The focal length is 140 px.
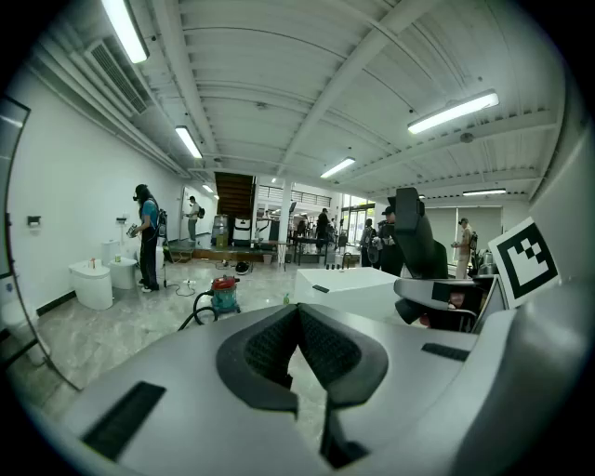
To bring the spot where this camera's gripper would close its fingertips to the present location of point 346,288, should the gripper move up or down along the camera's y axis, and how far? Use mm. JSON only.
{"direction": "down", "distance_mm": 509}

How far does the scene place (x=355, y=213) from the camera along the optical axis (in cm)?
542.8

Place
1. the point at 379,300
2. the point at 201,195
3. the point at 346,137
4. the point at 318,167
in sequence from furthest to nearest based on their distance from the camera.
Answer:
the point at 201,195 → the point at 318,167 → the point at 346,137 → the point at 379,300

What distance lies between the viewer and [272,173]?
3883 millimetres

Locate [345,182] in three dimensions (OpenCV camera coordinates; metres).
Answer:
(1.424, -1.529, 3.792)

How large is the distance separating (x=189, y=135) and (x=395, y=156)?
3.684 meters

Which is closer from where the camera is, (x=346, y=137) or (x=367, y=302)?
(x=367, y=302)

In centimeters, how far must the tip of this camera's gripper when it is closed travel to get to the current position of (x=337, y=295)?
141.6

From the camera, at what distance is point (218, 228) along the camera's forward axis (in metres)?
4.204

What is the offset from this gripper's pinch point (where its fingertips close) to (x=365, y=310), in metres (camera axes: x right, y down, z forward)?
(0.853, 0.878, 1.400)

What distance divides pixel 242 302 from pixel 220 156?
9.854ft

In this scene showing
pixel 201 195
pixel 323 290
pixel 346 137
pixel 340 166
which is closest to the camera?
pixel 323 290

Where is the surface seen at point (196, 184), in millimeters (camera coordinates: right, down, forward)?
(-3520, -1815, 4231)

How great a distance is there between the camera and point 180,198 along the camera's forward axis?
3.682m

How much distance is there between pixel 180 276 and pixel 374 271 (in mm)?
3449

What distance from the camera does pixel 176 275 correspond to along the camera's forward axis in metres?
2.177

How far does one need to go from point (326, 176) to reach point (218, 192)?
3488 mm

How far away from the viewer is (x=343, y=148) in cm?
244.9

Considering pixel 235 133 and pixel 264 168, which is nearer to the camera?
pixel 235 133

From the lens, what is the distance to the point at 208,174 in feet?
12.155

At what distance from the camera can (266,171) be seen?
391.3cm

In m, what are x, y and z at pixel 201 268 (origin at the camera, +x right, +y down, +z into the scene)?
(-2.130, 0.737, 2.782)

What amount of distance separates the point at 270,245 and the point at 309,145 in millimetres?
2982

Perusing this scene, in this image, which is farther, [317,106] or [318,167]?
[318,167]

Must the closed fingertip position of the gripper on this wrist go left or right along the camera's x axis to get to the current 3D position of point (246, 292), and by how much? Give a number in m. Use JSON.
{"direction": "left", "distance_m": 0.807}

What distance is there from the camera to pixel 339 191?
451.1 centimetres

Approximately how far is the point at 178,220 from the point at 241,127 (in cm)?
362.5
